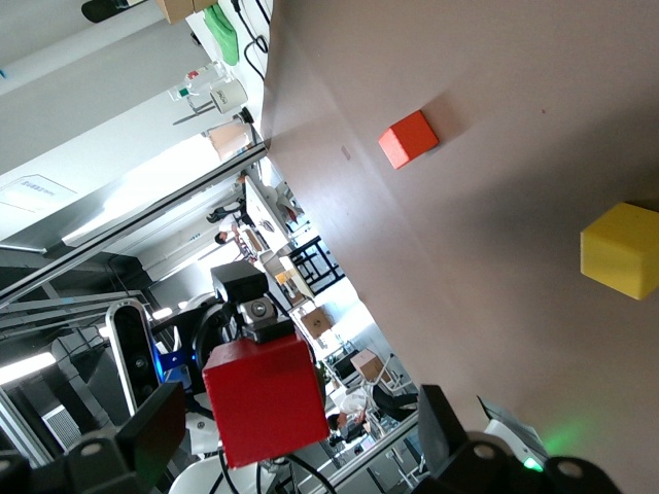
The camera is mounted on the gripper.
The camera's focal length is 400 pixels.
(1) 1 inch: is the red block at (266,396) wider than that?
Solution: yes
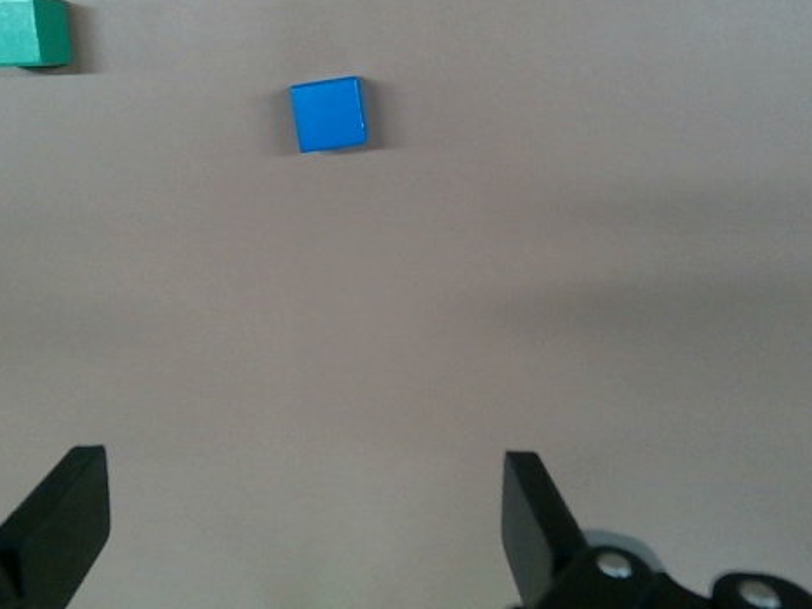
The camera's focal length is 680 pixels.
(2) 4 inches: is the blue cube at (326,113) wider than that?
Solution: no
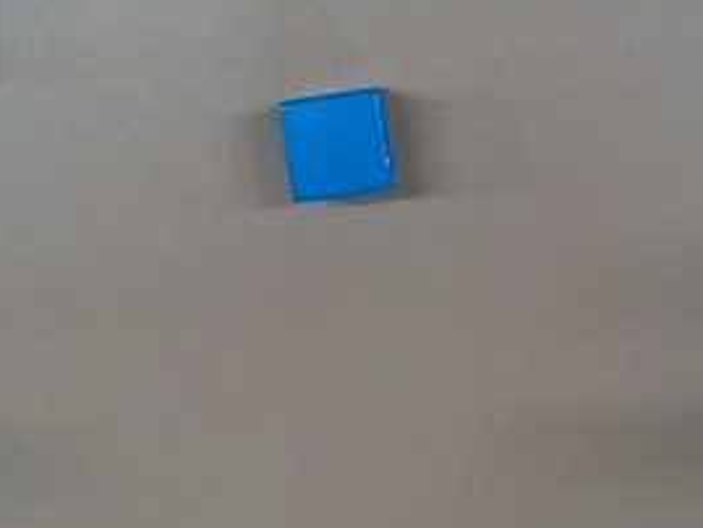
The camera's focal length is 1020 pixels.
(3) 3 inches: is the blue block at (333,147) wider than that?
Solution: no
